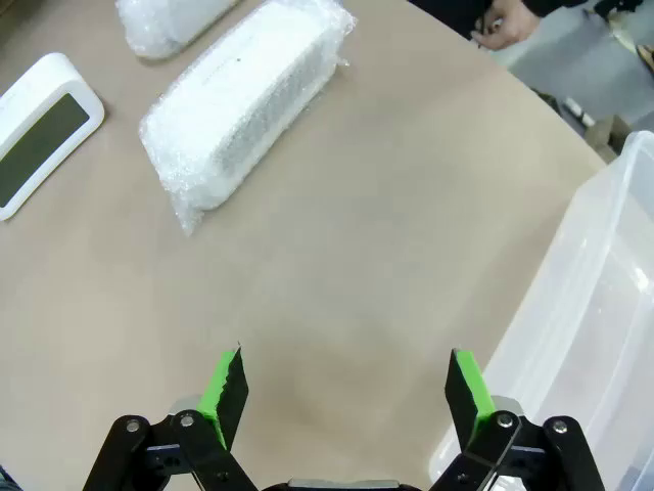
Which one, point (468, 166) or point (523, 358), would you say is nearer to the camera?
point (523, 358)

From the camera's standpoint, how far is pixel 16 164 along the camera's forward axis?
0.668 feet

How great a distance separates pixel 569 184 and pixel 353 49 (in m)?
0.23

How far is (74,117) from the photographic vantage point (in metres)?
0.22

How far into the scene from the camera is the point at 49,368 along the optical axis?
0.22 metres

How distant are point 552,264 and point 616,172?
0.09 m

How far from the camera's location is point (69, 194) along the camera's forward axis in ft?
0.80

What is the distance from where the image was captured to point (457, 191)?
0.28 metres

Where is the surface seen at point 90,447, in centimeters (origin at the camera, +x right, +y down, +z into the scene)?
(-18.1, 14.7, 21.6)

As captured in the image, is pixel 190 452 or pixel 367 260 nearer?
pixel 190 452

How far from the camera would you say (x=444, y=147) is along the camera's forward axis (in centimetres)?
28.3

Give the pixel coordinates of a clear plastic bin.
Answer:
(593,308)

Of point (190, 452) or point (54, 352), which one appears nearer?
point (190, 452)

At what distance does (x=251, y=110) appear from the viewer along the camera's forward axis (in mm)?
193

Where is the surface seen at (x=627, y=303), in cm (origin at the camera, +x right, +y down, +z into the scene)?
(30.1, 4.8, 28.3)

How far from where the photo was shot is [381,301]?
0.26m

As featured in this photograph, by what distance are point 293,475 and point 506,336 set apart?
19.0 centimetres

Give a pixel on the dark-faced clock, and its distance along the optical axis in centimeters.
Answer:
[41, 134], 20.7 centimeters

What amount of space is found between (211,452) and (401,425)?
0.647ft
